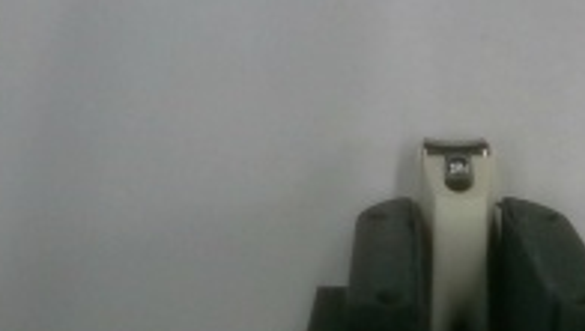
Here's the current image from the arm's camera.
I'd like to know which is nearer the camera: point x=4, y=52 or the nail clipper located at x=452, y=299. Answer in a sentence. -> The nail clipper located at x=452, y=299 is closest.
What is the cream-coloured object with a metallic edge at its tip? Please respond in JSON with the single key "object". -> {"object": "nail clipper"}
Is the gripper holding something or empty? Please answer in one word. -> Holding
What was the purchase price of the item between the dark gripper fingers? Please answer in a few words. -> Cannot be determined from the photo.
